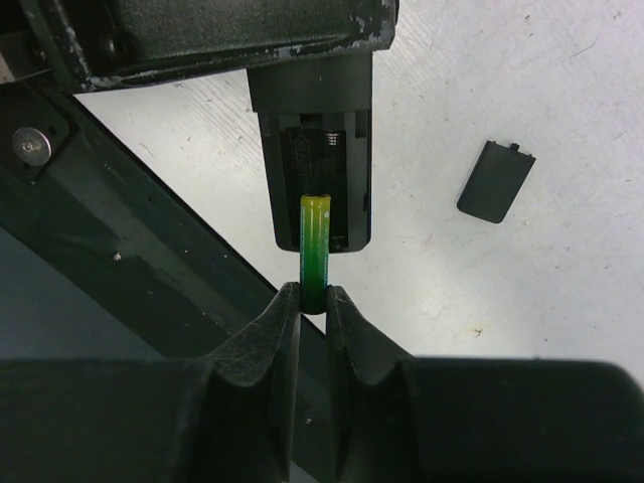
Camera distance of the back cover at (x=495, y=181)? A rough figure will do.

0.30 m.

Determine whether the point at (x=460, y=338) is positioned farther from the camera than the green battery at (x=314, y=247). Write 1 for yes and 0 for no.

1

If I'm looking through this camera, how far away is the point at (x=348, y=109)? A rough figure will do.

0.12 m.

